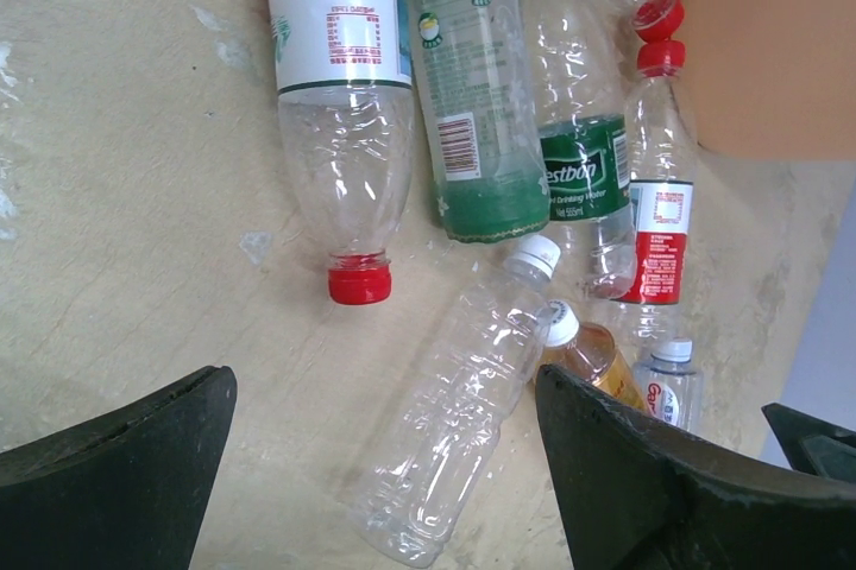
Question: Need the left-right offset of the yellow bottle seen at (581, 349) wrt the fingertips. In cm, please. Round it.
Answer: 13 cm right

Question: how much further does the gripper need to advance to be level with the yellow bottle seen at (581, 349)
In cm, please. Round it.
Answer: 13 cm

